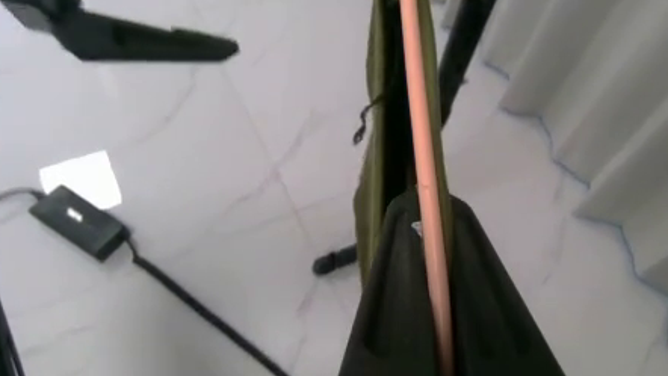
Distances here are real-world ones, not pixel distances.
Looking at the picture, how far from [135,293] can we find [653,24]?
1.300m

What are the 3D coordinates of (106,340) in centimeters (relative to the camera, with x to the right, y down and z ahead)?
(-48.5, 32.9, 108.0)

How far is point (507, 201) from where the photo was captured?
52.93 inches

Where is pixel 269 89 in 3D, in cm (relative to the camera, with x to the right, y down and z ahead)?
(-18.6, -29.2, 151.0)

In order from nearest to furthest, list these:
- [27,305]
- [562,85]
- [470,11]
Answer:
[470,11] → [27,305] → [562,85]

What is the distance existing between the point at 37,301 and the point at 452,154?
3.583 ft

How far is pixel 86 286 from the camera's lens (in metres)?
1.138

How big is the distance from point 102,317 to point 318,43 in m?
1.024

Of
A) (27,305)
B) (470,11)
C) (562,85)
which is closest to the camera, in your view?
(470,11)

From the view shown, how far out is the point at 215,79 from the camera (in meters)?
1.512

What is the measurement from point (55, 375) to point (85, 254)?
0.889 ft

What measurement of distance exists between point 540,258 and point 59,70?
141.5 cm

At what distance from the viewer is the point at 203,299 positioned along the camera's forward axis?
1.152 meters

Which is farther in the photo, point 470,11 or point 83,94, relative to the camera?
point 83,94

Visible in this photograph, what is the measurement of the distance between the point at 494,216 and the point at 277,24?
0.934 m

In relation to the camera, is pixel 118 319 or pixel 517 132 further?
pixel 517 132

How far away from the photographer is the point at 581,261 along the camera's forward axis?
125.6 centimetres

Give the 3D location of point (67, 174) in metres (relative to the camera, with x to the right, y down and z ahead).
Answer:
(-0.652, -0.031, 1.277)

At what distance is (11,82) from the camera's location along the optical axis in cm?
139.8

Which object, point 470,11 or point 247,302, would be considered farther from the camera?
point 247,302

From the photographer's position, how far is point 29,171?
4.159 feet

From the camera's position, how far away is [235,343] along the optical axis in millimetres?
1108

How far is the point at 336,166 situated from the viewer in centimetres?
138.2
